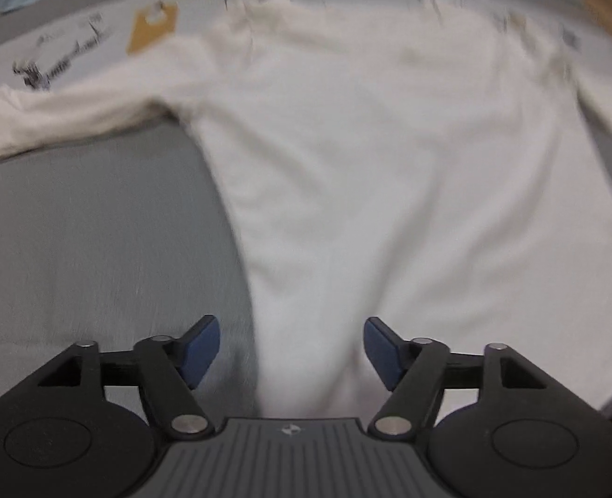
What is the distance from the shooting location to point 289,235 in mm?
251

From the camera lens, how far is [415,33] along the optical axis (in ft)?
1.237

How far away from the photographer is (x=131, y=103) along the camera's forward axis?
29.7 cm

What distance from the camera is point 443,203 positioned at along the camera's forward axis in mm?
269

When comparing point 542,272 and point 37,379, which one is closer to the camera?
point 37,379

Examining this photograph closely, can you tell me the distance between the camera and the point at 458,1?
443 mm

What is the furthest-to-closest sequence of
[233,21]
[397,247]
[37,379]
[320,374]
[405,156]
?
1. [233,21]
2. [405,156]
3. [397,247]
4. [320,374]
5. [37,379]

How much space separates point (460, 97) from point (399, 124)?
0.324 ft

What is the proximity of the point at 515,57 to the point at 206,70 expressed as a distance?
1.426ft

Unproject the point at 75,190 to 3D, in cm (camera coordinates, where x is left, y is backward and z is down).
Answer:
(20.3, -25.5, -5.0)

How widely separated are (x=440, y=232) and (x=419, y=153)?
7.8cm

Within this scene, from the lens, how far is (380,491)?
0.045m

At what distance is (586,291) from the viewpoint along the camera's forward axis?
9.82 inches

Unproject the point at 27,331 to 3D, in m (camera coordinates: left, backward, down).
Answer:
(0.220, -0.204, 0.068)

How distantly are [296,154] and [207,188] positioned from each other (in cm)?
7.8

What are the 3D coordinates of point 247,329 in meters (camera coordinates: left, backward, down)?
(0.038, -0.225, 0.053)

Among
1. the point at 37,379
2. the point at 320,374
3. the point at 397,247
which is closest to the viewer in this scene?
the point at 37,379

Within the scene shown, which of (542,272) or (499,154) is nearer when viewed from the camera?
(542,272)

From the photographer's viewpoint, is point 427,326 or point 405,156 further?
point 405,156

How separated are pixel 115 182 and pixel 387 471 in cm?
29.1

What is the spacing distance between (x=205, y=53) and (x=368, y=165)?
225 mm

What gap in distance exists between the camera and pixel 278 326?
0.225 meters

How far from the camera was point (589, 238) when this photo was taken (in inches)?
10.76
